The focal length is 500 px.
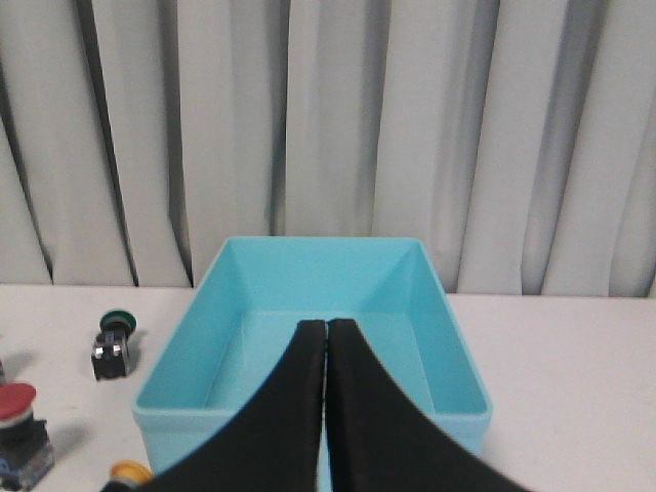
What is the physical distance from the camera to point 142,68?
0.564 m

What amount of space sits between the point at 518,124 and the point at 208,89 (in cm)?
35.3

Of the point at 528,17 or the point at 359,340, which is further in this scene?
the point at 528,17

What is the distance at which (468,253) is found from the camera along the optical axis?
2.179ft

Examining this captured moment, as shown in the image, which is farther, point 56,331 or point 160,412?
point 56,331

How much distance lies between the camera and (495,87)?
567 millimetres

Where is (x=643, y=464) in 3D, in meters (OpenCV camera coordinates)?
(0.267, 0.194, 0.425)

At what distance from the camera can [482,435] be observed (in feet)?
1.083

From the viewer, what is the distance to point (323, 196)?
2.079 ft

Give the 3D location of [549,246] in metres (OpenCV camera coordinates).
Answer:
(0.297, 0.016, 0.670)

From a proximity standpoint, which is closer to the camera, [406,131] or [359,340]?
[359,340]

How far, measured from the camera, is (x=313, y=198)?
625mm

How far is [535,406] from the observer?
19.38 inches

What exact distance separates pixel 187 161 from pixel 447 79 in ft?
1.045

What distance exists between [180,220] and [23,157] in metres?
0.205

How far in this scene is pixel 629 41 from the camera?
0.533 metres

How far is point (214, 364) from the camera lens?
52.5cm

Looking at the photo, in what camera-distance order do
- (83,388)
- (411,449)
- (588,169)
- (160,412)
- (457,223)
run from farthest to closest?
(457,223), (588,169), (83,388), (160,412), (411,449)

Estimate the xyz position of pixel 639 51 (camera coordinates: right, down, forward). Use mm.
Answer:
(332, -192, 536)

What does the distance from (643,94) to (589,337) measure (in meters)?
0.281

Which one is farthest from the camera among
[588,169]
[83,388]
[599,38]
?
[588,169]

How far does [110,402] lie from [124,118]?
12.21 inches

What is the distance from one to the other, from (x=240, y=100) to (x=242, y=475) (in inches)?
21.83
